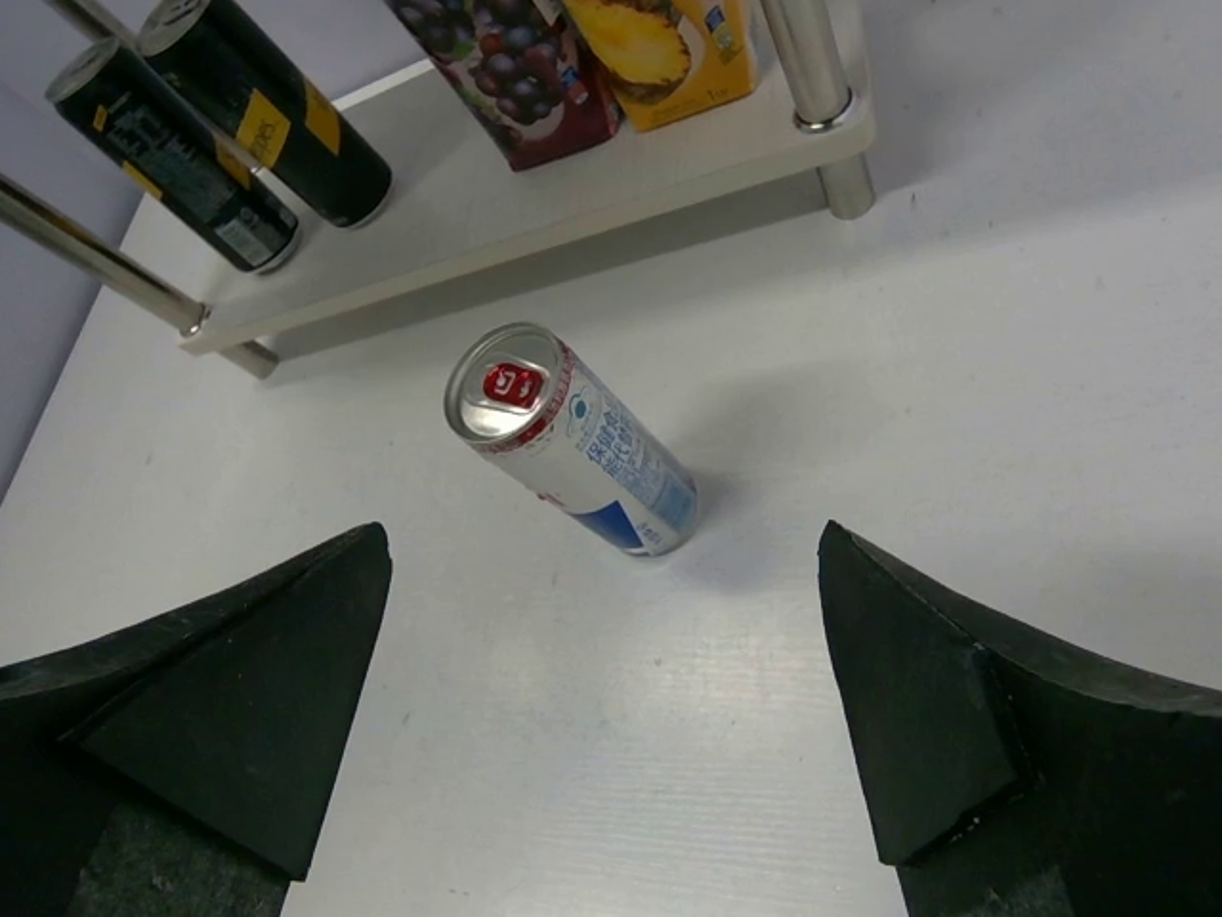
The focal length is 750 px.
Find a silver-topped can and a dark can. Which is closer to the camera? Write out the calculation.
Silver-topped can: pixel (527, 405), depth ≈ 26.6 cm
Dark can: pixel (205, 46), depth ≈ 38.3 cm
Compare the depths: 26.6 < 38.3
Closer: silver-topped can
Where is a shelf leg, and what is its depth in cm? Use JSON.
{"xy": [821, 85], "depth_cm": 33.2}
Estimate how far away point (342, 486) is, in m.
0.495
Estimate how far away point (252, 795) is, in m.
0.097
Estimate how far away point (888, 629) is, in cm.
10.9
